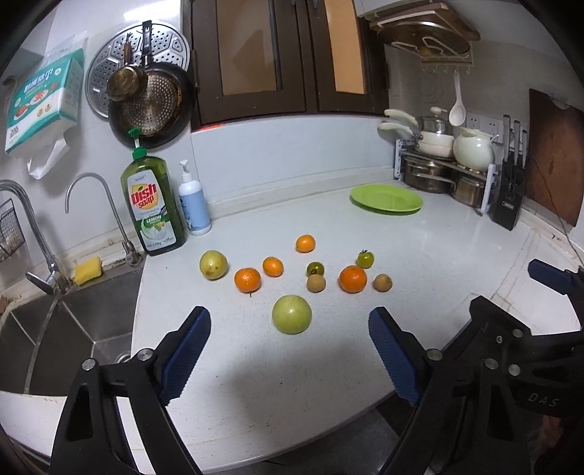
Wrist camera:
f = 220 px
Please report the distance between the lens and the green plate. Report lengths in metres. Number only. 0.643
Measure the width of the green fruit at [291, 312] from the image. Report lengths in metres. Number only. 0.048
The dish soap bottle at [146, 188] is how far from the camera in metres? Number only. 0.389
